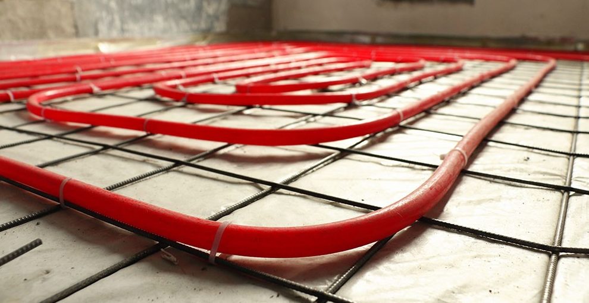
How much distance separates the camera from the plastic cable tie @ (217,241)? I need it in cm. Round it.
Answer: About 34 centimetres.
